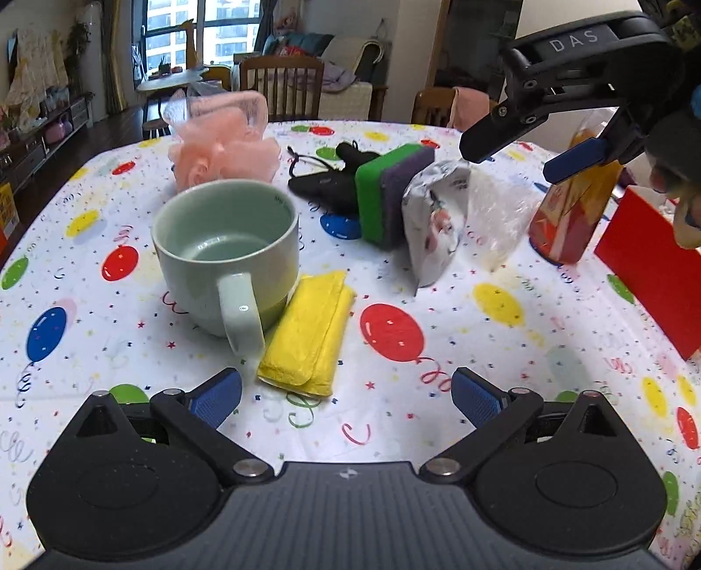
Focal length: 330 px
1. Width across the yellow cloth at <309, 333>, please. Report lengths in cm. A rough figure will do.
Approximately 4 cm.
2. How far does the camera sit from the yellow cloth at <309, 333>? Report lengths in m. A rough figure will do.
It's 0.19 m away.
